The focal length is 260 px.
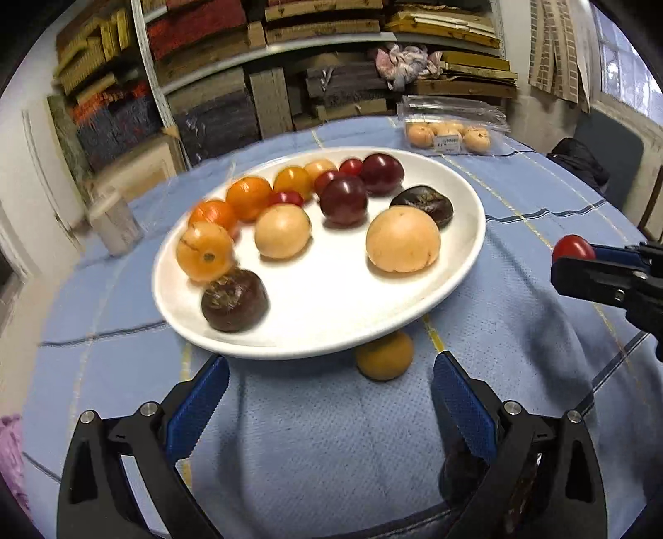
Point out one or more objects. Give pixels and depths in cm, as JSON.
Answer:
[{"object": "small yellow-orange fruit", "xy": [384, 355], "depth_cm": 11.2}, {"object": "white plate", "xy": [463, 265], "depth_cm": 10.8}, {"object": "dark fruit", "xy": [463, 468], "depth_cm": 8.1}]

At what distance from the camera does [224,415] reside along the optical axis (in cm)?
12.1

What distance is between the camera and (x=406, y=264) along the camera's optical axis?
0.140m

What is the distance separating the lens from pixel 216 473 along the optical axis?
0.317ft

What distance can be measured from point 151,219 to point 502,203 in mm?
488

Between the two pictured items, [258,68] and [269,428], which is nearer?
[269,428]

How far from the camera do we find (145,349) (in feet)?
0.519

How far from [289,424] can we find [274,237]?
4.61 inches

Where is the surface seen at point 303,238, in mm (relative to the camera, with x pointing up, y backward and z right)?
(31, -176, -20)

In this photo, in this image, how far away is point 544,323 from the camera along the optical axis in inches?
4.83

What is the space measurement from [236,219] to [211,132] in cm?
114.0

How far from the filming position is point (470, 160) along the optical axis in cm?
29.1

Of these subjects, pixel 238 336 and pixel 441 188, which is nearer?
pixel 238 336

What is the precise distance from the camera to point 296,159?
26.8 centimetres

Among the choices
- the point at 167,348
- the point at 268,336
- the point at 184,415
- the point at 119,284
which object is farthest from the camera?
the point at 119,284

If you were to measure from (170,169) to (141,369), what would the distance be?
1162 mm

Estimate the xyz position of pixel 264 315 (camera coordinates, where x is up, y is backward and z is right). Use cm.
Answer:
(-2.0, -14.9, -4.1)

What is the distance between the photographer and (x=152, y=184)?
94.2 centimetres
